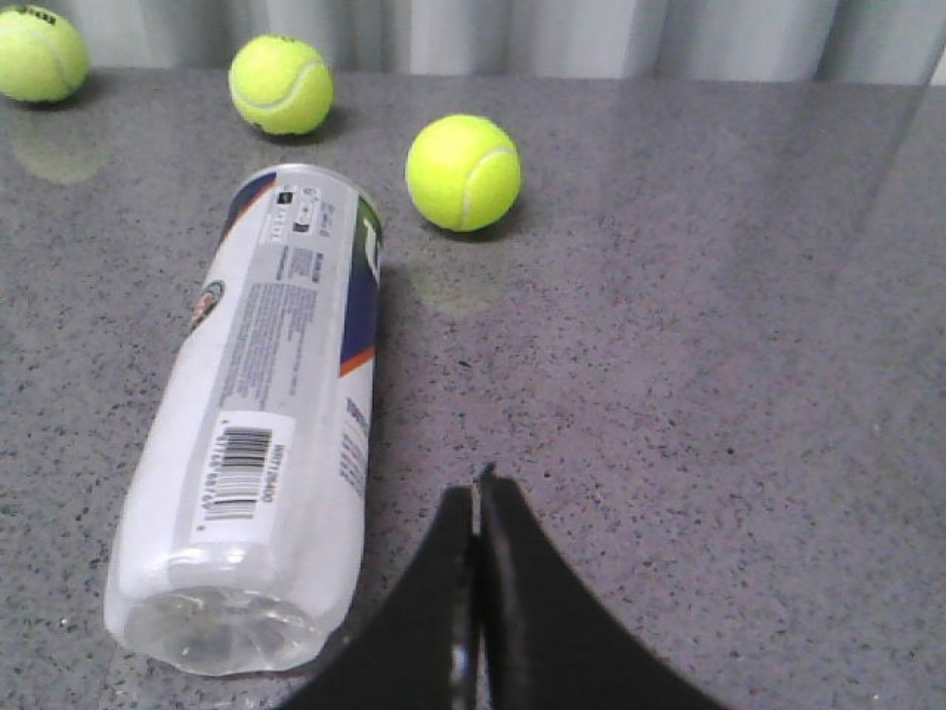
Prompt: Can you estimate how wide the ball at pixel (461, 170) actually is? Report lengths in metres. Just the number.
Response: 0.065

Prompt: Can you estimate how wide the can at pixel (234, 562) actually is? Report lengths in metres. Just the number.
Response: 0.070

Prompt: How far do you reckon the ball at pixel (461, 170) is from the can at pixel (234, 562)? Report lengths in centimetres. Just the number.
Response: 26.1

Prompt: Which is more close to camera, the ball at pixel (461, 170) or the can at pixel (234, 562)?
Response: can

